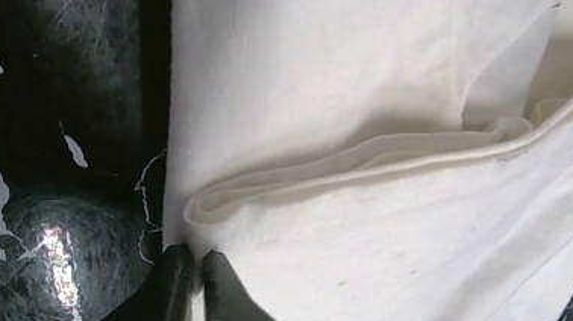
1. Determine how far the end effector tips are from the cloth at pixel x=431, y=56. Measure in inches. Round it.
3
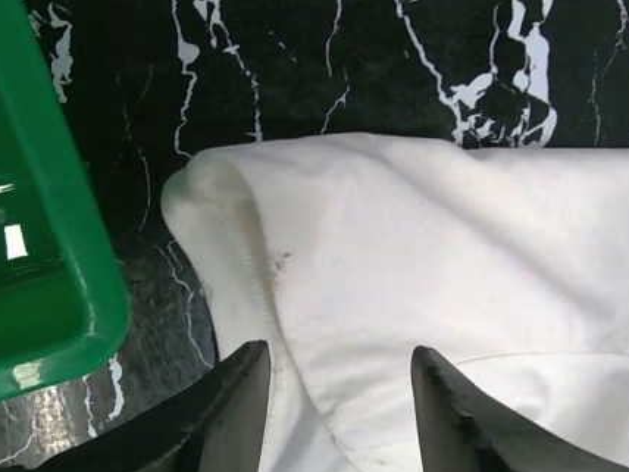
2. Determine how far the end effector tips are from the green crate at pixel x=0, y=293. Measure in inches. Round it.
5
